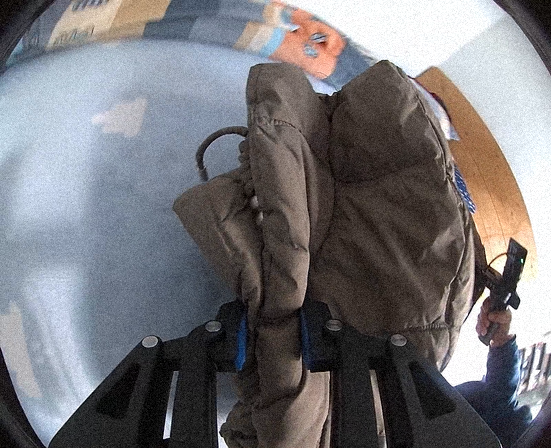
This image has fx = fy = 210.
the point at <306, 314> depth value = 8.4cm
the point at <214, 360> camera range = 6.1cm
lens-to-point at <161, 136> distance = 23.8cm
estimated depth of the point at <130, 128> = 21.9cm
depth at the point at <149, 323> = 16.1cm
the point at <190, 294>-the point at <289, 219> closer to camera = the point at <289, 219>
